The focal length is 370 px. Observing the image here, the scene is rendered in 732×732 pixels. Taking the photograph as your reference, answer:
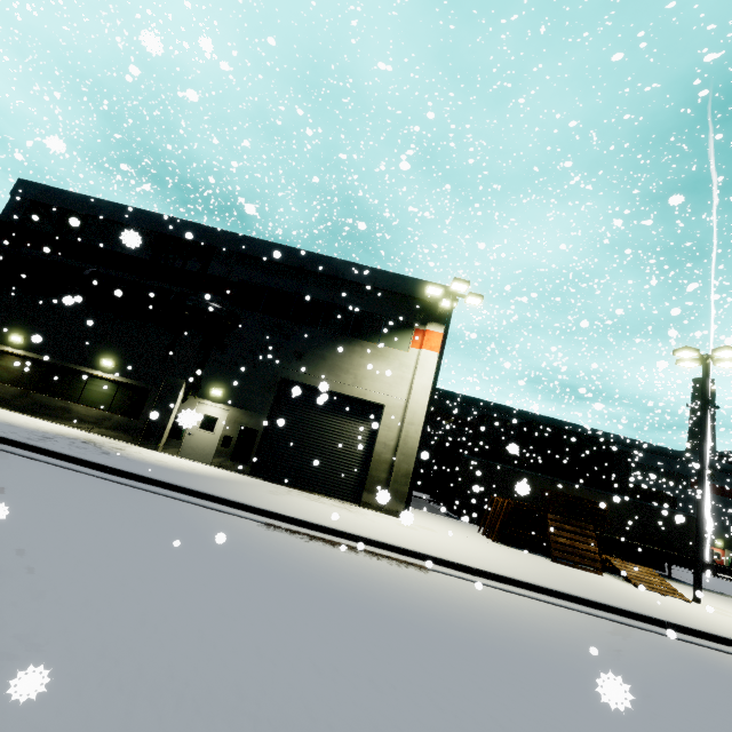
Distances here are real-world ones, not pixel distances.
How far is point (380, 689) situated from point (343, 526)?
649 cm

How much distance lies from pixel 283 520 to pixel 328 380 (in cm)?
818

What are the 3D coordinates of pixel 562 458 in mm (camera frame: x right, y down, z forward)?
(14655, 6879, 27344)

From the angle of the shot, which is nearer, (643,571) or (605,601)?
(605,601)

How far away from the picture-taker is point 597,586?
38.0 feet

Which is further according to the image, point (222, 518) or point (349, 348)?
point (349, 348)

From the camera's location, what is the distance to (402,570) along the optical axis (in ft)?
27.7

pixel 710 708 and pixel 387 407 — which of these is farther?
pixel 387 407

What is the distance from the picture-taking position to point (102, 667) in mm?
3074

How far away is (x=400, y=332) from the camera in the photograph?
17812 millimetres

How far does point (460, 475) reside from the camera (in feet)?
74.1

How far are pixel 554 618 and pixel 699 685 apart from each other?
2.32m

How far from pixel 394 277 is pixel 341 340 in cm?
410

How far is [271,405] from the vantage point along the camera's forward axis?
54.6 feet

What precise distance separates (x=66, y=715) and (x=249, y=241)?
1836cm

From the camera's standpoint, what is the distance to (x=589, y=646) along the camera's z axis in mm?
6758

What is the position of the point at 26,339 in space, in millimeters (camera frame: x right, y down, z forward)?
(-15853, -1256, 17109)

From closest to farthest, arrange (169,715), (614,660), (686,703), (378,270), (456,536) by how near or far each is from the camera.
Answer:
(169,715) → (686,703) → (614,660) → (456,536) → (378,270)

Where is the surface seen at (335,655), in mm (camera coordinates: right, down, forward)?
(-347, 3317, 4188)

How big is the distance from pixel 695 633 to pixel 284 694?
11.5m

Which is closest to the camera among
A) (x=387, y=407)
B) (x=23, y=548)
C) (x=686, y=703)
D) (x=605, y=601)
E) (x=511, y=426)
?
(x=23, y=548)

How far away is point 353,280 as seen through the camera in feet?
59.0

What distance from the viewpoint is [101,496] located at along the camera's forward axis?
7.83 meters
